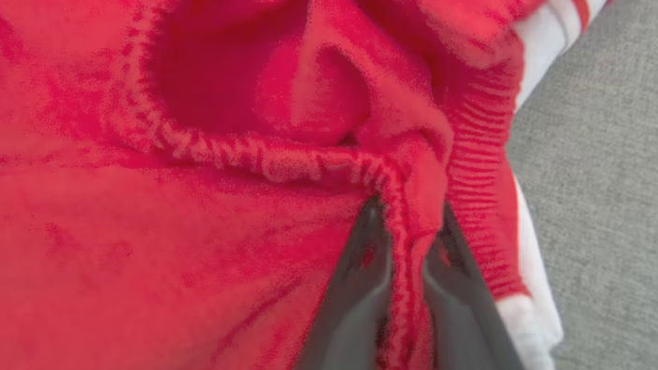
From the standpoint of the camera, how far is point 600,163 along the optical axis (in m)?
0.123

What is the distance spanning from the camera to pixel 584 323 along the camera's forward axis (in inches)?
4.40

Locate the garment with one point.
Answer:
[99, 134]

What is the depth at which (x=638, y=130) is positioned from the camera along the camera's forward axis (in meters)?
0.123

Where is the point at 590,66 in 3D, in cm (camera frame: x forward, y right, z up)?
(13.3, 8.3, 3.8)

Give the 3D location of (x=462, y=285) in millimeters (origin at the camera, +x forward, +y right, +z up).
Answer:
(76, 23, -17)

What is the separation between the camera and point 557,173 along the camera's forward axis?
12.5 centimetres

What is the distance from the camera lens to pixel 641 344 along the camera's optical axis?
0.350 feet

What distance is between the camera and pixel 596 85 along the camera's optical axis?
130mm

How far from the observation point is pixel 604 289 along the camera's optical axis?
0.113m

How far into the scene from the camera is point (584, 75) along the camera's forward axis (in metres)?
0.132
